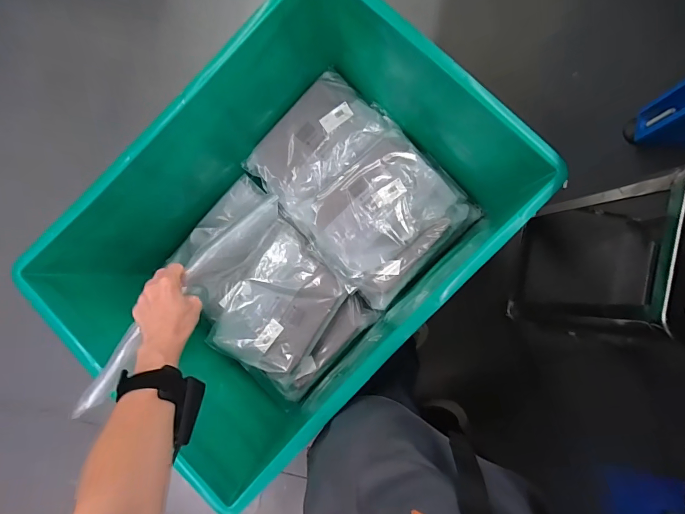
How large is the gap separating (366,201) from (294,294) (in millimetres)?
312

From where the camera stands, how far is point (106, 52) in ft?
5.825

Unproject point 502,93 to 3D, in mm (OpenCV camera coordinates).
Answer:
(587, -599, 1365)

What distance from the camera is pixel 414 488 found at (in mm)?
404

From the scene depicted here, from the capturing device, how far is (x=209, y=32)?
1929 mm

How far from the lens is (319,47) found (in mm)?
950

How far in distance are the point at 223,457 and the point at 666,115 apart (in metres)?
1.430

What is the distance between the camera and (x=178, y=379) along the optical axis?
1.269 ft

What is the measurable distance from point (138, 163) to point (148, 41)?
142.2 centimetres

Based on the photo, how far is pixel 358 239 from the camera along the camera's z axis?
969 mm

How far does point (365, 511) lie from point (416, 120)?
887 mm

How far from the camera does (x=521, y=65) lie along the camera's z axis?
1290mm

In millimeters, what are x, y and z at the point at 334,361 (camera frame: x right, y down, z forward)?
(-22, 283, 1008)

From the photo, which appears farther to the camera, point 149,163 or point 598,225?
point 598,225

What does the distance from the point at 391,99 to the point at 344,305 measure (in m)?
0.573

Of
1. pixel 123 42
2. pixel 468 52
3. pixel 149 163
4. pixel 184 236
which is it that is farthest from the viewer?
pixel 123 42

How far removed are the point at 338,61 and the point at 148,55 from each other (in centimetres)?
126.9

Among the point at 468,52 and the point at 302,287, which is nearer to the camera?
the point at 302,287

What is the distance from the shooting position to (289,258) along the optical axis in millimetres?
1007

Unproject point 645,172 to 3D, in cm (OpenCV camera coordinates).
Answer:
(92.5, -25.7, 113.2)

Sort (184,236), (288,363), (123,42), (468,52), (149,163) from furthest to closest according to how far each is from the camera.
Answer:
1. (123,42)
2. (468,52)
3. (184,236)
4. (288,363)
5. (149,163)

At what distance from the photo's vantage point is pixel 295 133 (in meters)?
0.997
